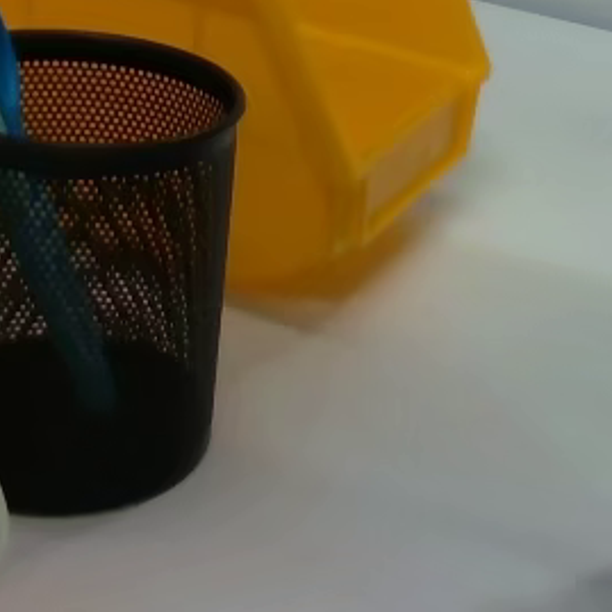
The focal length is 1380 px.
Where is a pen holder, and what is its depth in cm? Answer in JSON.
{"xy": [71, 240], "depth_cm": 32.6}
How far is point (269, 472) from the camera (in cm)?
38.9
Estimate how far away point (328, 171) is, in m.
0.440
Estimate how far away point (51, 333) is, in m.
0.335
